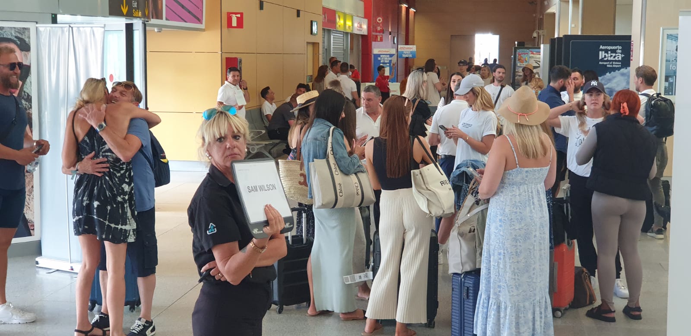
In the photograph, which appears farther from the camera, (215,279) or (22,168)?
(22,168)

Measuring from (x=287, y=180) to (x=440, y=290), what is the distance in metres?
1.53

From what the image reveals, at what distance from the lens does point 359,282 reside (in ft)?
14.2

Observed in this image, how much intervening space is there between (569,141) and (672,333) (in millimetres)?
2886

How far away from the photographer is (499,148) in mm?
3436

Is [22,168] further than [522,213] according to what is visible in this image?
Yes

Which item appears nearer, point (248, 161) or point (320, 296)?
point (248, 161)

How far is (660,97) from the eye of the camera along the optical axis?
17.2 feet

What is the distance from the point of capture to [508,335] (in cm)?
351

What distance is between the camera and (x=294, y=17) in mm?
15398

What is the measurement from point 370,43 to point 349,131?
23.3 meters

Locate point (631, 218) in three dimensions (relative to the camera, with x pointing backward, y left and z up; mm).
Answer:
(-4270, -1893, -335)

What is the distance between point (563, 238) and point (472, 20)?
3331 cm

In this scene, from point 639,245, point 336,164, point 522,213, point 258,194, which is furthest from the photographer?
point 639,245

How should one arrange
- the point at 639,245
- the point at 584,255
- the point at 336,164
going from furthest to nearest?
1. the point at 639,245
2. the point at 584,255
3. the point at 336,164

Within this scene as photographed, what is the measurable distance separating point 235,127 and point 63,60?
3.47m

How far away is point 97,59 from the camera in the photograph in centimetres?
511

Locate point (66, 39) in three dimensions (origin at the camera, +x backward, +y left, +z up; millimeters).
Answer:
(-5246, 2270, 1044)

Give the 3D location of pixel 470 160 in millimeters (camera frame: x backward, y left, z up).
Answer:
(-4332, -844, 52)

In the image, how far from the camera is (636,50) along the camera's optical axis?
8.02 m

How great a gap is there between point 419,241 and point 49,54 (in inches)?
137

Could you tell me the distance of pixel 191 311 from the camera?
4.66m

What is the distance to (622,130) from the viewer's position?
162 inches
